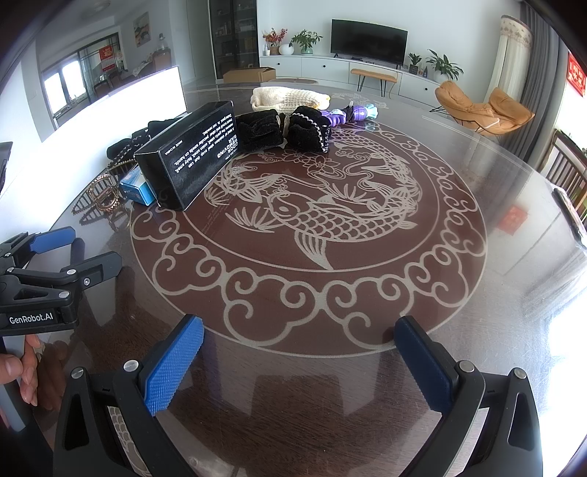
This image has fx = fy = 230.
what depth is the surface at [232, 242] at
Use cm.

14.7cm.

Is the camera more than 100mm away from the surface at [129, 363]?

No.

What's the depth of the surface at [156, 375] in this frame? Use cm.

5.9cm.

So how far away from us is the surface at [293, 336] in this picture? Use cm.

11.1cm.

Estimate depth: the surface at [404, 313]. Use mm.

116mm.

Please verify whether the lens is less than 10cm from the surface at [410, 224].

No.

